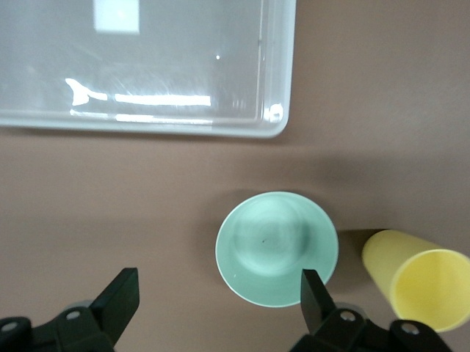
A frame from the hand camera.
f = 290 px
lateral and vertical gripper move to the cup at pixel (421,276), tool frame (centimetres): 20.1 right, 5.0 down
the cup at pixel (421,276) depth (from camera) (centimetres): 29.2
